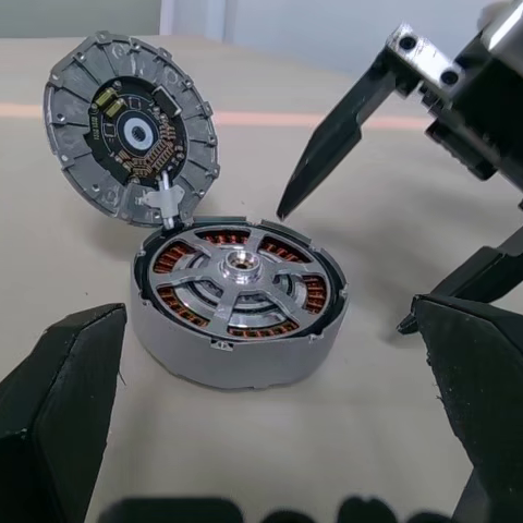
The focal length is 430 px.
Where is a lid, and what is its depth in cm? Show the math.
Pixel: (132, 136)
Endpoints: (68, 55), (194, 208)
Apparent size = √((194 - 68)² + (208 - 55)²) = 198 px
Actual size ≈ 8.6 cm
Depth = focal length · actual size / apparent size = 430 · 8.6 / 198 = 18.7 cm
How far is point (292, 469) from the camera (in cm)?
14.0
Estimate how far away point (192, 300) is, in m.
0.17
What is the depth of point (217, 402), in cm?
15.9
